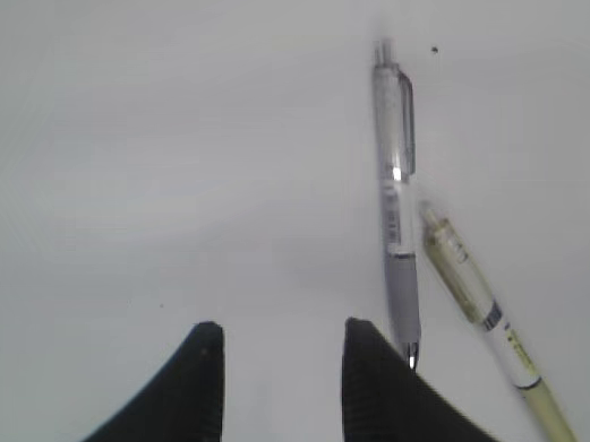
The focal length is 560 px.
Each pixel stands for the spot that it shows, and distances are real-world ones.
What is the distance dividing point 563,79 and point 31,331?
0.855ft

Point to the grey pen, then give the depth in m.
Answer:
[398, 224], 0.243 m

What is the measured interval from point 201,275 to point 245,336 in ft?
0.113

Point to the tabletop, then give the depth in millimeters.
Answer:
(136, 133), 242 millimeters

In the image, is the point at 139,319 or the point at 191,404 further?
the point at 139,319

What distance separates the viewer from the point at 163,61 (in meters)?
0.240

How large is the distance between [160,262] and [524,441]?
0.614 ft

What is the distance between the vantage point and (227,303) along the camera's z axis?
25.2 centimetres

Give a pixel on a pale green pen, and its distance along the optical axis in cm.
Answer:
(498, 343), 25.3 cm

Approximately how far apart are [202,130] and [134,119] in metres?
0.030

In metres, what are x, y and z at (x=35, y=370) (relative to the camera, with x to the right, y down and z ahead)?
(-0.118, 0.068, 0.252)

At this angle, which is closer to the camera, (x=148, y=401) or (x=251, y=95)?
(x=148, y=401)

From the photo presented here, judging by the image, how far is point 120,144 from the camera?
24.2 cm

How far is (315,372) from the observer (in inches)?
10.12

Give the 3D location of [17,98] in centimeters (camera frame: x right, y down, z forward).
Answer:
(-12.1, -5.3, 23.9)

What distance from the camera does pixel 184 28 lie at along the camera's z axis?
23.9 centimetres

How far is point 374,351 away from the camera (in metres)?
0.103

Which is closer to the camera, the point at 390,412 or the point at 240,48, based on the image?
the point at 390,412

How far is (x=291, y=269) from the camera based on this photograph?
25.1cm

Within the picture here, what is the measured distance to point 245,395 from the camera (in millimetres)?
257
